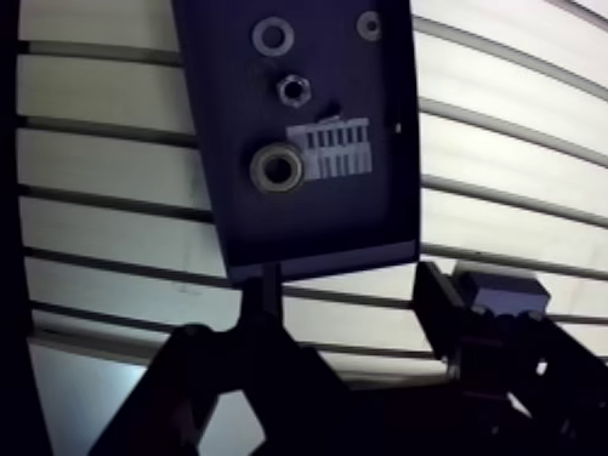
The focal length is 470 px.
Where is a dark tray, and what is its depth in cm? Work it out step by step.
Location: (308, 144)
Endpoints: (198, 143), (418, 126)
Apparent size = √((418 - 198)² + (143 - 126)²) = 221 px
Actual size ≈ 12.7 cm
Distance from the camera = focal length × actual size / apparent size = 470 × 12.7 / 221 = 27.0 cm
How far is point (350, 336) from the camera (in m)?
0.359
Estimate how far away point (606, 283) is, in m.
0.349
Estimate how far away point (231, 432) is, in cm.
39.1
